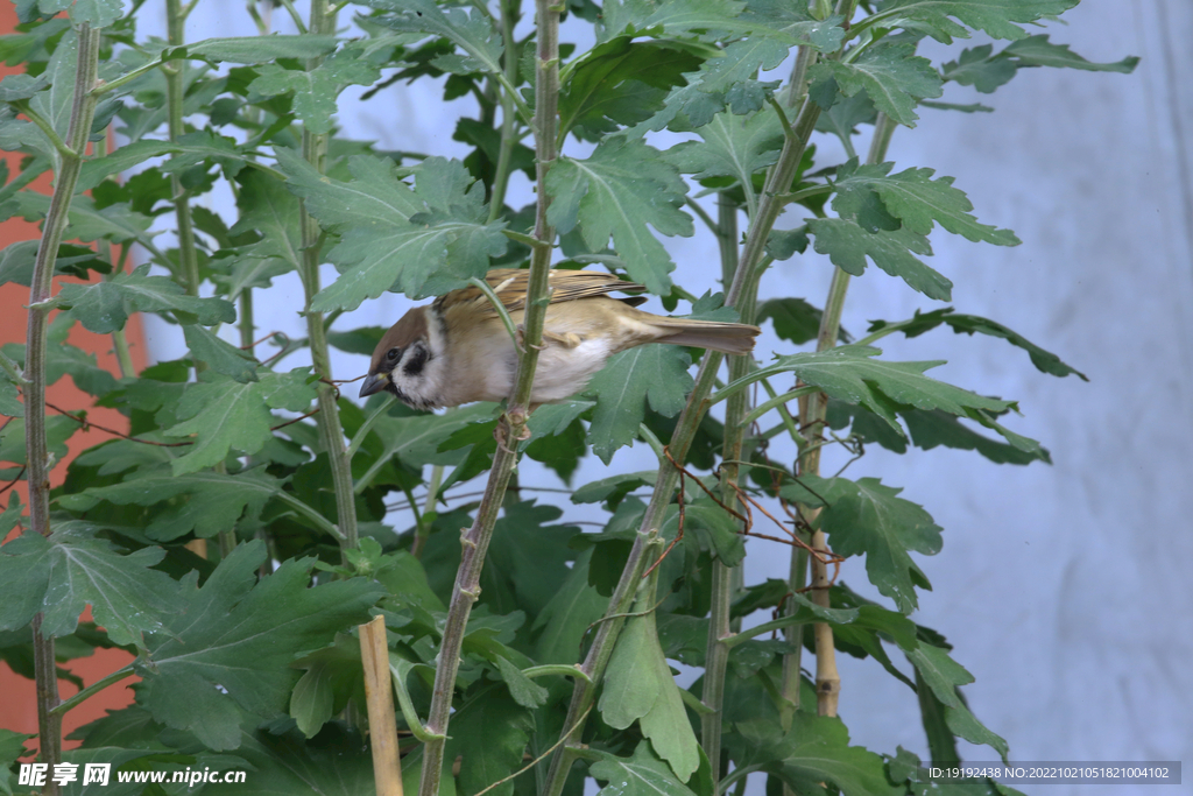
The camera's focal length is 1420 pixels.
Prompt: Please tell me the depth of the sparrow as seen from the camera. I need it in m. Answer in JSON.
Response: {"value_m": 0.502}

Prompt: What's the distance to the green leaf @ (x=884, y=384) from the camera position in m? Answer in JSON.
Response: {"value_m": 0.522}

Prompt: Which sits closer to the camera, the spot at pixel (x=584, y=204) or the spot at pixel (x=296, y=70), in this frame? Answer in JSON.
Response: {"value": "spot at pixel (x=584, y=204)"}

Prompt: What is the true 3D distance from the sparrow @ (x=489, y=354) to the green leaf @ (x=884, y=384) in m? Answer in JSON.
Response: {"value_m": 0.145}

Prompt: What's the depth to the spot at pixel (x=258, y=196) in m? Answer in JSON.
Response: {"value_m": 0.595}

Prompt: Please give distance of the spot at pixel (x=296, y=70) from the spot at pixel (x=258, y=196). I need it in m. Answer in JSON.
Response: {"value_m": 0.077}

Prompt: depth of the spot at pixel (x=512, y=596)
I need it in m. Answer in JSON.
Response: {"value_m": 0.643}

